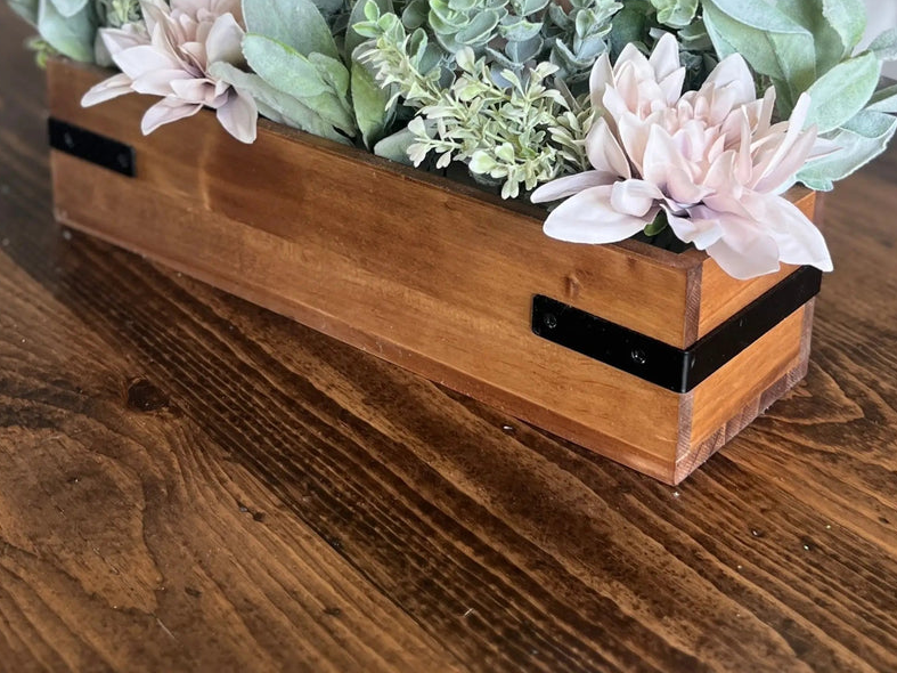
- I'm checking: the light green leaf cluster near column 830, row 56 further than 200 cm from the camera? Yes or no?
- no
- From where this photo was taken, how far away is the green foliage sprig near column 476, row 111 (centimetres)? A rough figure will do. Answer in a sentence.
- The distance from the camera to the green foliage sprig near column 476, row 111 comes out to 79 cm.
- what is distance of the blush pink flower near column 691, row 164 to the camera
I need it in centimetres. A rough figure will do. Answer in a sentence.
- The blush pink flower near column 691, row 164 lies at roughly 75 cm from the camera.
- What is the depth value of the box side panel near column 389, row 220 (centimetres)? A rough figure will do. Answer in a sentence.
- The camera sees the box side panel near column 389, row 220 at a depth of 84 cm.
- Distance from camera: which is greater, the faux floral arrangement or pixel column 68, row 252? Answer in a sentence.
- When the faux floral arrangement and pixel column 68, row 252 are compared by camera distance, the farther is pixel column 68, row 252.
